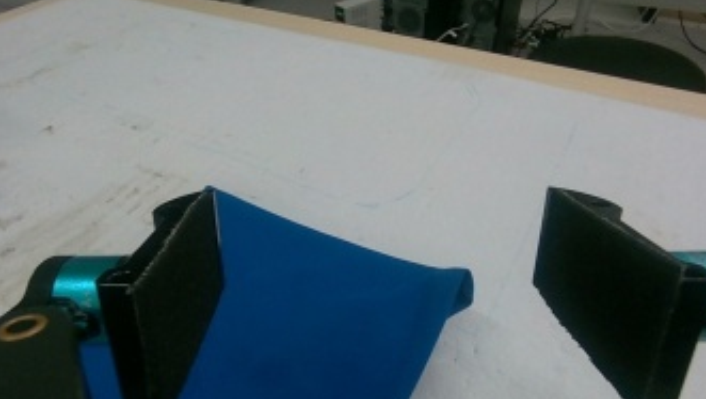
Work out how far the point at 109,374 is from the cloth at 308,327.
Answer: 9 cm
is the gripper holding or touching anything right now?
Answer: the jaws are open and not clamped on anything, though a blue cloth is right up against the left one.
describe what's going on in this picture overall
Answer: two black gripper pads with teal parts are spread apart above a white, marked-up tabletop with a light wood-coloured edge. a piece of plain blue fabric lies between them, closer to the left side. past the far edge of the table there's some dark equipment, cables and what looks like a dark chair.
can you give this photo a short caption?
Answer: an open gripper with black pads over a blue cloth on a scuffed white table.
